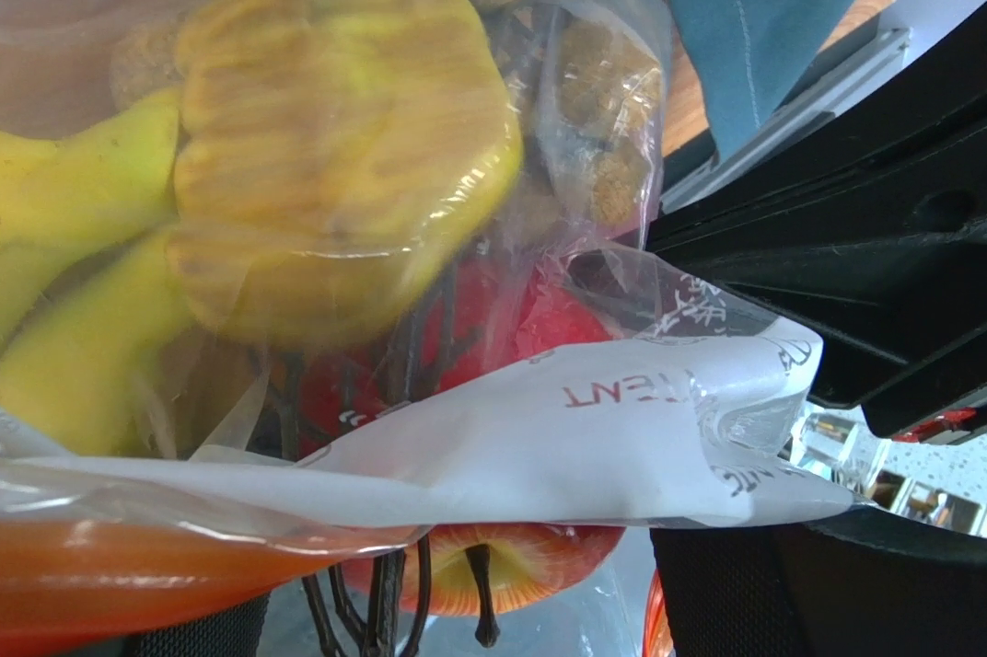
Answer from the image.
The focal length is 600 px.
Operator: Sweeping upward from the bottom border of the picture, would the white label at (595, 435) be reached before the yellow banana at (40, 270)?
Robot: yes
Operator: If someone blew on the yellow banana at (40, 270) from the side facing away from the middle of the photo, which way would it drift in the image, right or left?
Robot: right
Operator: Which is horizontally closer to the right edge of the image, the white label at (595, 435) or the yellow banana at (40, 270)?
Robot: the white label
Operator: Pulling a blind down over this picture from the top, which disappears first: the yellow banana at (40, 270) or the white label at (595, 435)?
Robot: the yellow banana
